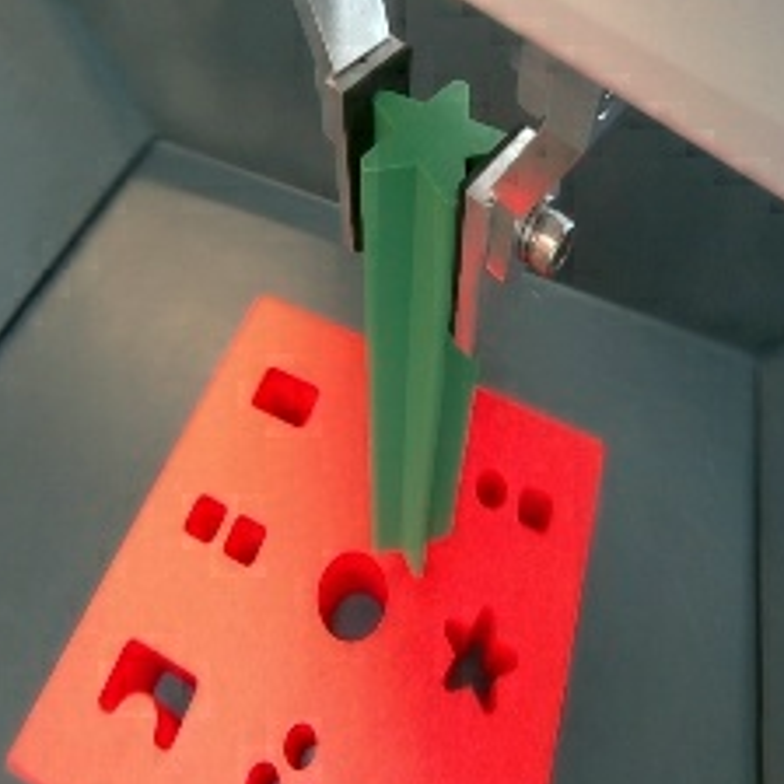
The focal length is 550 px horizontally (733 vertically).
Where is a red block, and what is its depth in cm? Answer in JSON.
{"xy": [222, 673], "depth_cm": 26.0}
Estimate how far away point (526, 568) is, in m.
0.285
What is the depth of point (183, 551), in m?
0.286
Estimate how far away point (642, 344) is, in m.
0.412
